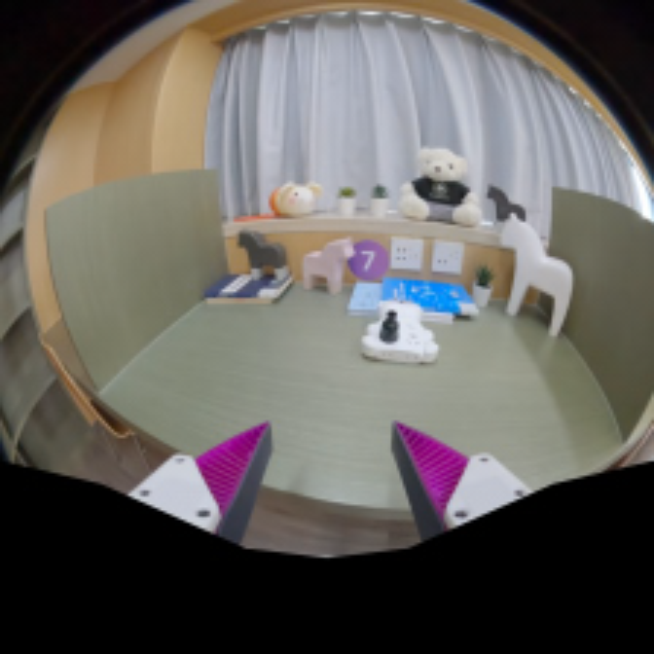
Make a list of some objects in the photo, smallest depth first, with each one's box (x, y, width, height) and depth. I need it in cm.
white game controller: [362, 301, 76, 61], 41.5 cm
dark gray horse figurine: [488, 187, 38, 35], 56.9 cm
blue book: [382, 277, 97, 38], 57.3 cm
small potted plant: [473, 266, 20, 41], 57.5 cm
white teddy bear: [400, 149, 82, 79], 60.8 cm
white wall socket: [432, 239, 32, 35], 62.0 cm
blue book: [347, 283, 35, 32], 62.9 cm
white wall socket: [391, 236, 32, 36], 64.6 cm
pink horse figurine: [304, 239, 52, 56], 64.7 cm
dark gray horse figurine: [236, 231, 53, 49], 67.7 cm
small potted plant: [371, 184, 17, 32], 67.8 cm
purple round sign: [347, 239, 41, 41], 69.0 cm
dark blue book: [204, 274, 88, 30], 69.1 cm
orange and white plush toy: [269, 181, 52, 35], 69.9 cm
small potted plant: [339, 187, 17, 29], 73.6 cm

